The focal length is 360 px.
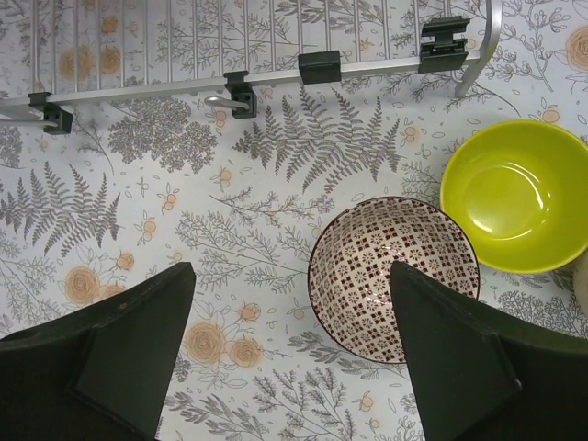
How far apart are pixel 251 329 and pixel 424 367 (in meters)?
0.251

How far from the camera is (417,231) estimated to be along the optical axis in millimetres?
279

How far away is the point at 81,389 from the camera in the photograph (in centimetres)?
7.3

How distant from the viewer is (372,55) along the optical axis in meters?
0.333

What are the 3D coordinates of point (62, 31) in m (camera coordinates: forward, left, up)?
(0.390, 0.254, 0.211)

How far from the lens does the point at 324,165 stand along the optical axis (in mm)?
337

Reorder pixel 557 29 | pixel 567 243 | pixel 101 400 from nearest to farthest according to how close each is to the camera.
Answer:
pixel 101 400 → pixel 567 243 → pixel 557 29

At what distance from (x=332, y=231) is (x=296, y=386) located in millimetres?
166

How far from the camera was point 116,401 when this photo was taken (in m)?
0.086

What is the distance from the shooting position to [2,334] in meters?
0.388

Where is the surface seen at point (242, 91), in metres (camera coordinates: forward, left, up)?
(0.291, 0.042, 0.108)

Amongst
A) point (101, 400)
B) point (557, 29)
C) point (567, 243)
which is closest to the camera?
point (101, 400)

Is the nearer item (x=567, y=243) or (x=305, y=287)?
(x=567, y=243)

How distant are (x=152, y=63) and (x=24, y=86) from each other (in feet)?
0.511

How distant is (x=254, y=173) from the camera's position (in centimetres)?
34.8

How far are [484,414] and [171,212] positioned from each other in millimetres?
332

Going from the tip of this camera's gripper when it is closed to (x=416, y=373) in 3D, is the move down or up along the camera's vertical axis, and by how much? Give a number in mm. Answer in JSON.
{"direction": "down", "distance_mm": 30}

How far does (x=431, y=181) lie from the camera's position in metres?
0.320

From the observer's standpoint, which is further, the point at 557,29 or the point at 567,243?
the point at 557,29

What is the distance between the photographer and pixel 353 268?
0.299m

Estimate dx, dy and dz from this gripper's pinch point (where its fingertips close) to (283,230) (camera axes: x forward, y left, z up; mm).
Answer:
(192, 9, 14)

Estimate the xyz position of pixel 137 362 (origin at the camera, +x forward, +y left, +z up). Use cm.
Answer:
(9.8, 4.3, -3.8)

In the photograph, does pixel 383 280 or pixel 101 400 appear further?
pixel 383 280

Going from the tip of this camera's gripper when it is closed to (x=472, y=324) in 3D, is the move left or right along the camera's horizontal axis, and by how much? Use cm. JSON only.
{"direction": "right", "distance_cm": 4.2}

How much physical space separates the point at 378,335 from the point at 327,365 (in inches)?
3.12

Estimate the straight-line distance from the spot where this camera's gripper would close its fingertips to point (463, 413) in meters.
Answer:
0.081

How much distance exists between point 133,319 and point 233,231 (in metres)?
0.255
